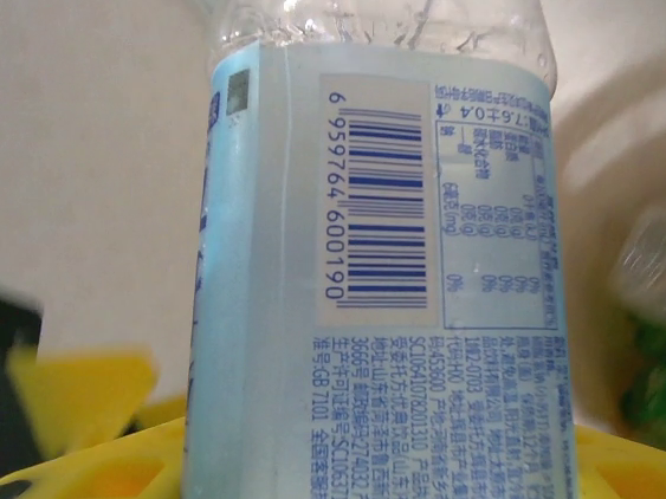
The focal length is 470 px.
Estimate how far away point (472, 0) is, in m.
0.07
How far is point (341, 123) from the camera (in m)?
0.06
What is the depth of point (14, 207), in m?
0.54
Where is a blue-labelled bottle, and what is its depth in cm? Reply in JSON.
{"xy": [380, 388], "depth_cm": 5.5}
